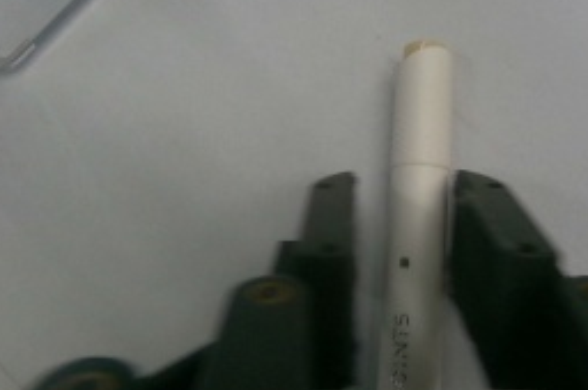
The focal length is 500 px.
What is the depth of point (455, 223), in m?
0.097
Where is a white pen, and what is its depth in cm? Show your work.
Position in the image: (421, 175)
Endpoints: (388, 250), (445, 253)
Apparent size = sqrt((445 - 388)^2 + (253 - 250)^2) = 57 px
Physical size: about 1.1 cm
Distance = focal length * physical size / apparent size = 500 * 1.1 / 57 = 9.6 cm
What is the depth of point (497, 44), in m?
0.119
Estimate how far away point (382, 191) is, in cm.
11.3
